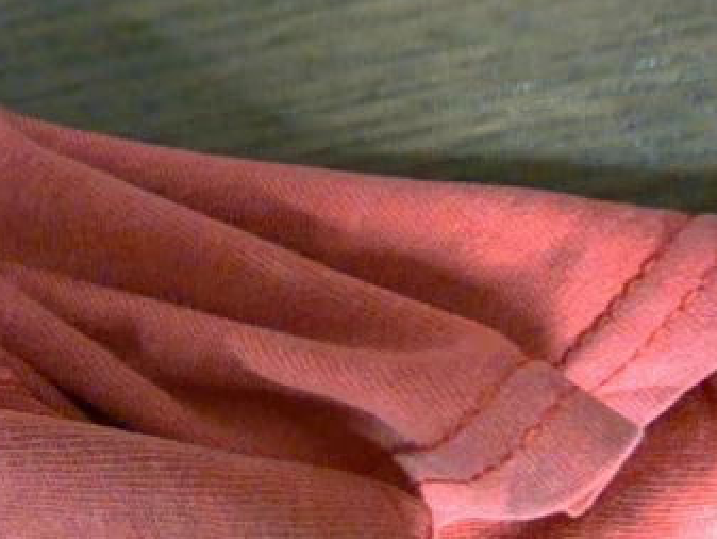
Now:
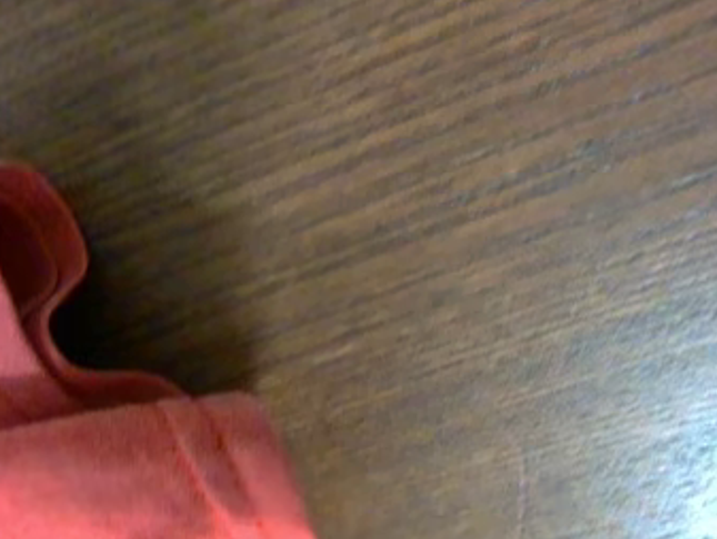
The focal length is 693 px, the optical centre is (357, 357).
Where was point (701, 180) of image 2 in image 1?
out of view
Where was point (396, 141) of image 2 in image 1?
out of view
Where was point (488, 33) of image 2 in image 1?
out of view
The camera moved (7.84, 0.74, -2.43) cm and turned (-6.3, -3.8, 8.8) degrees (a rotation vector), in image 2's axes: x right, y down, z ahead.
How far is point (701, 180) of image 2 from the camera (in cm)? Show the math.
In image 1: out of view, so can't triangulate
Depth by eye ~ 11.1 cm
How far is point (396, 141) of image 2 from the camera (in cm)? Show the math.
In image 1: out of view, so can't triangulate
Depth by eye ~ 11.4 cm
